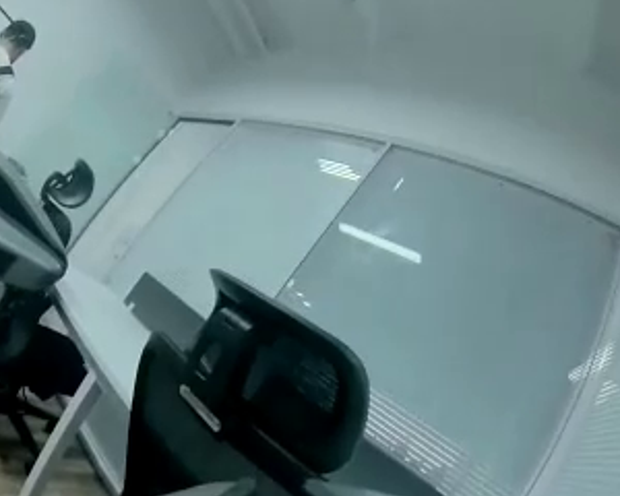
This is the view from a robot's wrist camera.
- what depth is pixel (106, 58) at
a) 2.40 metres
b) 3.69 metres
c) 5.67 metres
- a) 2.40 metres
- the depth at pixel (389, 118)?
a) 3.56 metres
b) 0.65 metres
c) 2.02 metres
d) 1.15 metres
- c) 2.02 metres
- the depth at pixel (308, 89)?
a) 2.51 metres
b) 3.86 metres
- a) 2.51 metres
